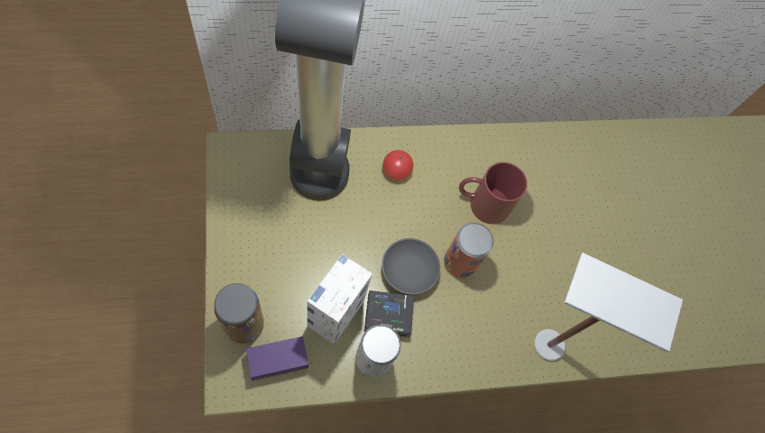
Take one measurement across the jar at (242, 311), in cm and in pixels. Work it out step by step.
Actual size ~ 6.7 cm
Opposite edges: (219, 323), (259, 303)
Size in pixels = sqrt((259 - 219)**2 + (323 - 303)**2) = 45 px
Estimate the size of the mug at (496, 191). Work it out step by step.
Actual size ~ 12.2 cm
Opposite edges: (471, 208), (524, 174)
Size in pixels = sqrt((524 - 471)**2 + (208 - 174)**2) = 63 px
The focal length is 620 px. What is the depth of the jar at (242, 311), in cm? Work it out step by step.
Depth = focal length * actual size / size in pixels = 620 * 6.7 / 45 = 92.3 cm
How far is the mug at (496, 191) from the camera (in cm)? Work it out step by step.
Depth = focal length * actual size / size in pixels = 620 * 12.2 / 63 = 120.1 cm
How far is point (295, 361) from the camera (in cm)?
105.9
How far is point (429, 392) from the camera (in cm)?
109.6
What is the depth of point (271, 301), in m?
1.13
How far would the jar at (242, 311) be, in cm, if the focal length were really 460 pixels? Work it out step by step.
Depth = focal length * actual size / size in pixels = 460 * 6.7 / 45 = 68.5 cm
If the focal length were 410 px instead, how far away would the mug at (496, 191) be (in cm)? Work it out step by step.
Depth = focal length * actual size / size in pixels = 410 * 12.2 / 63 = 79.4 cm
